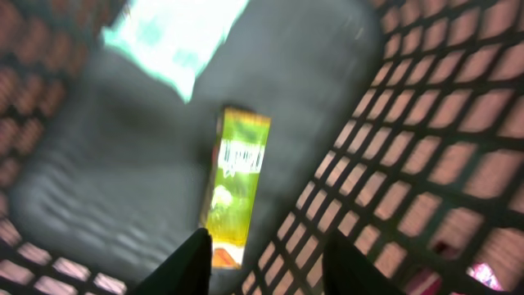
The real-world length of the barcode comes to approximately 3.5 centimeters.
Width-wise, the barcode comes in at 2.4 centimeters.
